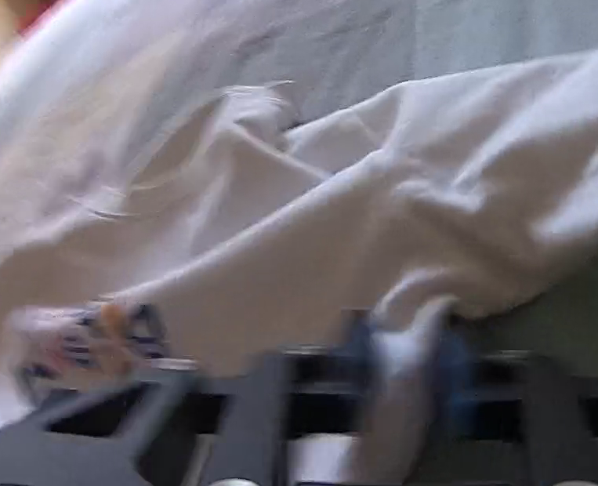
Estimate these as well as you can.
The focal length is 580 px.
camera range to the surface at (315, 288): 19.0 cm
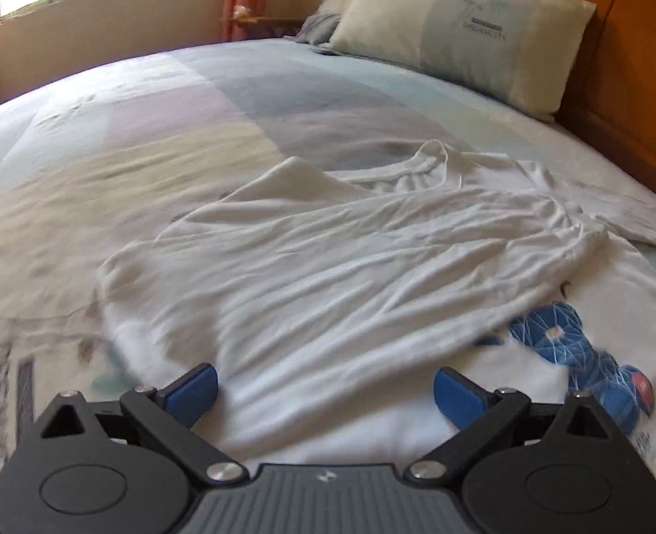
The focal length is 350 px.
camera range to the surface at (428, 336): 18.4 cm
